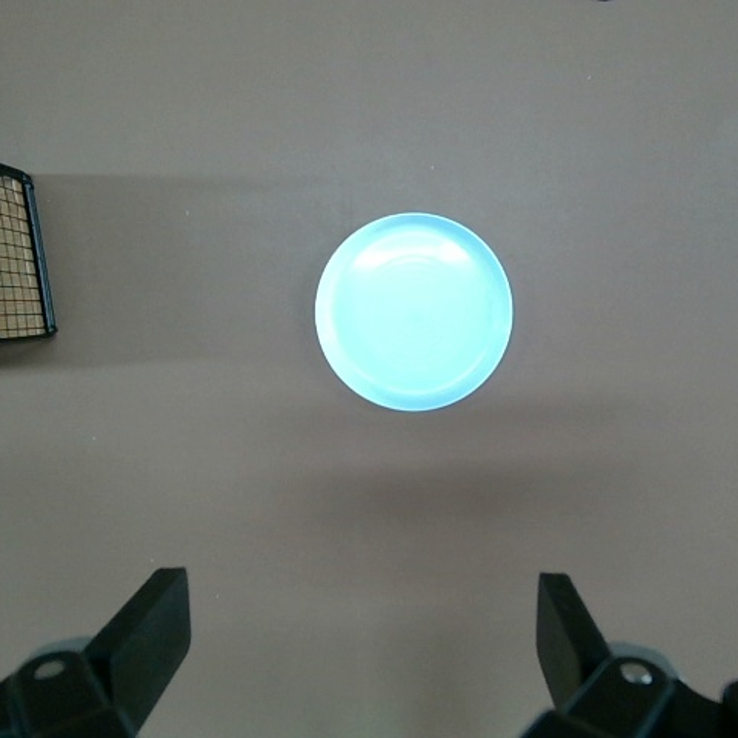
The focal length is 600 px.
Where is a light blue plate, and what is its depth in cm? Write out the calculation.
Pixel: (412, 299)
Edges: (315, 312), (511, 312)
Apparent span = 511 - 315 = 196 px
True span: about 18.2 cm
Distance from the camera = focal length * true span / apparent span = 600 * 18.2 / 196 = 55.7 cm
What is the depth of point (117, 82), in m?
0.55
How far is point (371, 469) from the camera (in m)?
0.59
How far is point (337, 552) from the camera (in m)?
0.60
